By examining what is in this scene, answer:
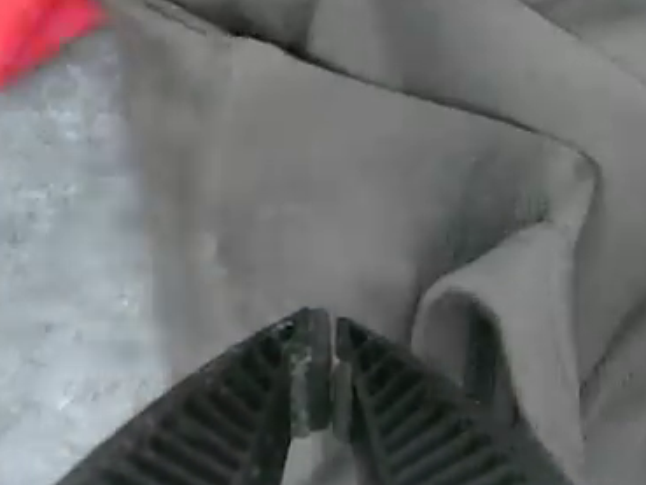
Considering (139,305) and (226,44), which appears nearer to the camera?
(226,44)

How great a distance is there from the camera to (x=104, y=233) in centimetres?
15.2

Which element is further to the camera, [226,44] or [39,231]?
[39,231]

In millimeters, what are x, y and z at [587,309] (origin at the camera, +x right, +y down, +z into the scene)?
(49, 12, 143)

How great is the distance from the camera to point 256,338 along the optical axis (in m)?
0.122

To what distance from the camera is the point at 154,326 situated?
0.159 meters

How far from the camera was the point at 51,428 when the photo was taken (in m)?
0.168

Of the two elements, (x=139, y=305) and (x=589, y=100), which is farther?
(x=139, y=305)

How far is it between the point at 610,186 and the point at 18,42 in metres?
0.101

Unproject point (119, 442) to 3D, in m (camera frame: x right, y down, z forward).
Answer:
(-0.024, 0.024, 0.099)

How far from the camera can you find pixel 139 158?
144 mm

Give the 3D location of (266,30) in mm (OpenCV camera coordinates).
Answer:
(-9, -35, 132)

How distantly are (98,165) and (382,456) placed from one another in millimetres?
79

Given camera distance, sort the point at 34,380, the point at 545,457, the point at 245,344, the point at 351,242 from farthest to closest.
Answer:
the point at 34,380 → the point at 351,242 → the point at 245,344 → the point at 545,457

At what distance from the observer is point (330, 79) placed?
133 millimetres

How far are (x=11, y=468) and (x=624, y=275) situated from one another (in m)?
0.129

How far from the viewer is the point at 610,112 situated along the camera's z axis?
13.1 centimetres

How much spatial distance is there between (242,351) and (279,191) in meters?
0.033

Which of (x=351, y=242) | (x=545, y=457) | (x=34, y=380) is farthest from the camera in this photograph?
(x=34, y=380)

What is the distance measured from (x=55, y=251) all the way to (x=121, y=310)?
0.66 inches

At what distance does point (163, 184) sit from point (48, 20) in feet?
0.106

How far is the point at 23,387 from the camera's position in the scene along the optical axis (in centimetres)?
16.4

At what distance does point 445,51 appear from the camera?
13.0cm
